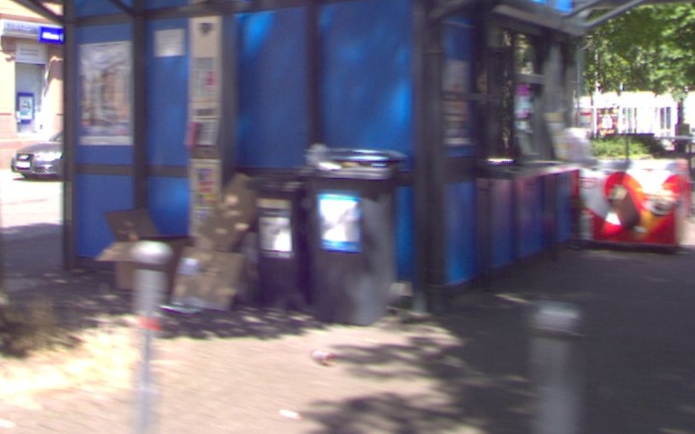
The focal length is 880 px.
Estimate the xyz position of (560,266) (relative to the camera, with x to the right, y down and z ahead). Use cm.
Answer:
(193, 42, 828)

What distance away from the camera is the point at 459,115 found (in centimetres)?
644

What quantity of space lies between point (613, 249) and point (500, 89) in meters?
2.69

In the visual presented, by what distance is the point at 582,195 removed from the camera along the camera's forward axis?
9116 mm

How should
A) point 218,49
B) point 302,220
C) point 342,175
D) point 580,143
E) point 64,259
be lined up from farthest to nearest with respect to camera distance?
point 580,143
point 64,259
point 218,49
point 302,220
point 342,175

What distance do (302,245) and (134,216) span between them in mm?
1842

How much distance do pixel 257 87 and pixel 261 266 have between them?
4.48ft

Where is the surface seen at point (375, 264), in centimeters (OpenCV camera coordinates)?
(18, 28, 572)

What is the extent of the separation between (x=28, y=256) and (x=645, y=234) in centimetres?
617

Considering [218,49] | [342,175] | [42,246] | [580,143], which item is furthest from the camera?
[42,246]

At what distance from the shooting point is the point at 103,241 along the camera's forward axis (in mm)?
7710

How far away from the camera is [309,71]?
255 inches

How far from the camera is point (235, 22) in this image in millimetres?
6708

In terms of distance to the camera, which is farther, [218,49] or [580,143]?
[580,143]

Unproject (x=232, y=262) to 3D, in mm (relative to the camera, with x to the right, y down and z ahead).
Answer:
(-812, 304, 6164)

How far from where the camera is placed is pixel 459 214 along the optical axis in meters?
6.62

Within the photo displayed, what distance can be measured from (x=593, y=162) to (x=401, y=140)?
3.36m

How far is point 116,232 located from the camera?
6.98 m

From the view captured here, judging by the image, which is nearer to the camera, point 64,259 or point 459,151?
point 459,151

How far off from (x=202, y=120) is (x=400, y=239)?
5.81ft

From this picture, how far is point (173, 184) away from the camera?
23.8 ft

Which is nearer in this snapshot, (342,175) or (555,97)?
(342,175)

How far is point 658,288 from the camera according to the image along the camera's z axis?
290 inches
